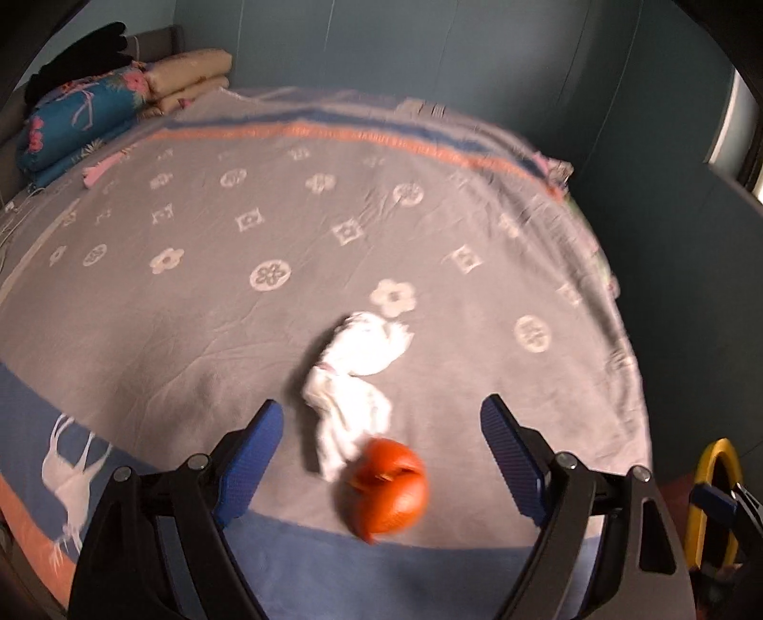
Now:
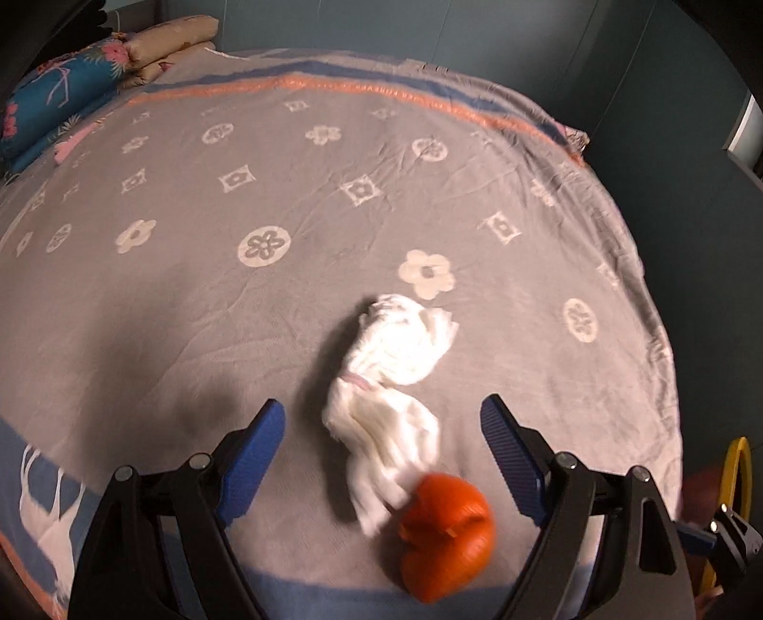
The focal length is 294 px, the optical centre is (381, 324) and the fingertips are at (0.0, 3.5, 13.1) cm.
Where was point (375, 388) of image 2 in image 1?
[342, 375]
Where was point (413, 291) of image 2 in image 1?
[380, 310]
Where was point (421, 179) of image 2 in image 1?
[398, 220]
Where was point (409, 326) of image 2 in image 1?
[371, 334]
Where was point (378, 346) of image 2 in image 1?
[345, 346]
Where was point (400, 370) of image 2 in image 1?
[361, 364]
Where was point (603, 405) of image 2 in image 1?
[551, 406]
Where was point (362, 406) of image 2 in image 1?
[332, 386]
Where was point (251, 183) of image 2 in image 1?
[260, 224]
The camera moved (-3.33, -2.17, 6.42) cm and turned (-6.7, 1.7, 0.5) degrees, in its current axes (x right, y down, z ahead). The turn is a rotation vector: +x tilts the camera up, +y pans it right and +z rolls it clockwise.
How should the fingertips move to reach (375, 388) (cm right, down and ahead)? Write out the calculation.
Same point in image 1: (342, 375)
Lens distortion: small
Corrected for the turn = (342, 375) rotated by (6.7, -1.7, -0.5) degrees = (334, 341)
Parallax in y = 341 - 388 = -47 px
Pixels from centre = 341 - 324 = 17 px
Depth = (focal length * move down - pixels from centre * move ahead) / parallax = (294 * (-2.17) - 17 * 6.42) / (-47) = (-637.98 - 109.14) / (-47) = -747.12 / (-47) = 15.9 cm
Right of the camera = (x - centre x) * depth / focal length = (375 - 381) * 15.9 / 294 = -0.3 cm
Down from the camera = (y - centre y) * depth / focal length = (388 - 324) * 15.9 / 294 = 3.5 cm
Offset = (right, down, depth) - fingertips = (-0.3, 3.5, 15.9) - (0.0, 3.5, 13.1) = (-0.3, 0.0, 2.8) cm
Would closing now pinch that exact spot? no
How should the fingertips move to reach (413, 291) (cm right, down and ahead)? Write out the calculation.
Same point in image 1: (380, 310)
Lens distortion: small
Corrected for the turn = (380, 310) rotated by (6.7, -1.7, -0.5) degrees = (371, 275)
Parallax in x = 371 - 413 = -42 px
Pixels from centre = 371 - 381 = -10 px
Depth = (focal length * move right - pixels from centre * move ahead) / parallax = (294 * (-3.33) - (-10) * 6.42) / (-42) = (-979.02 - (-64.2)) / (-42) = -914.82 / (-42) = 21.8 cm
Right of the camera = (x - centre x) * depth / focal length = (413 - 381) * 21.8 / 294 = 2.4 cm
Down from the camera = (y - centre y) * depth / focal length = (291 - 324) * 21.8 / 294 = -2.4 cm
Offset = (right, down, depth) - fingertips = (2.4, -2.4, 21.8) - (0.0, 3.5, 13.1) = (2.4, -5.9, 8.7) cm
Would closing now pinch that exact spot? no
